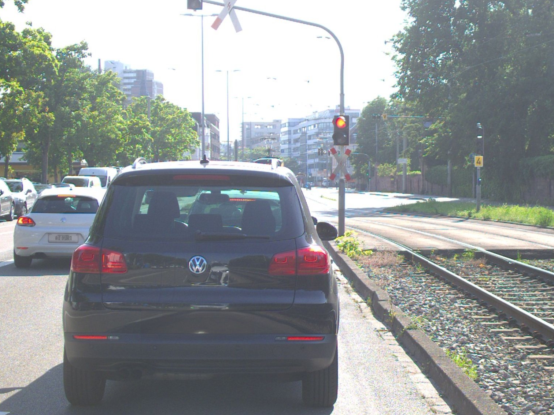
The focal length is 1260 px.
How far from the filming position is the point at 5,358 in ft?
35.3

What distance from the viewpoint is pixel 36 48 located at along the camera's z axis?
50.0 meters

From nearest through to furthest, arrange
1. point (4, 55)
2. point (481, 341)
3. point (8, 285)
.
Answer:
point (481, 341)
point (8, 285)
point (4, 55)

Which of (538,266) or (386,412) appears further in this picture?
(538,266)

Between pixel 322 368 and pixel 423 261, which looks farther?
pixel 423 261

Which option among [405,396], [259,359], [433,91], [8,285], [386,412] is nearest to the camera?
[259,359]

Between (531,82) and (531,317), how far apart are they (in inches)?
2203

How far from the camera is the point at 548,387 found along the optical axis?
9.54 meters

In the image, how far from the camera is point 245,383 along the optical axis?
8703 millimetres

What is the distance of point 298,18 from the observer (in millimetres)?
30846

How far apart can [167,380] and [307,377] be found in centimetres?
87

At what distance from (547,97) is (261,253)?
203 ft

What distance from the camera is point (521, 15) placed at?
7718cm

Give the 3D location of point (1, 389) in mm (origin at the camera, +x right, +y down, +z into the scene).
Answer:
(-1989, 1307, 9085)

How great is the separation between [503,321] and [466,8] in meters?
59.4

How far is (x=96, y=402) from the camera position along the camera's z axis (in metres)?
8.23

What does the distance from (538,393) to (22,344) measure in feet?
16.1

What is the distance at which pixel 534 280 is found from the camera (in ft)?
64.1

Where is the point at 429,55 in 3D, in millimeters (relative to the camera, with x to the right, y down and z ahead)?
(9220, -9134, 75691)

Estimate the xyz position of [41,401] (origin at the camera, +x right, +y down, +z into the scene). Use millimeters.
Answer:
(-1630, 1331, 8704)

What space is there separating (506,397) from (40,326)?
19.2ft

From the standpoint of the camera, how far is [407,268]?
73.7ft
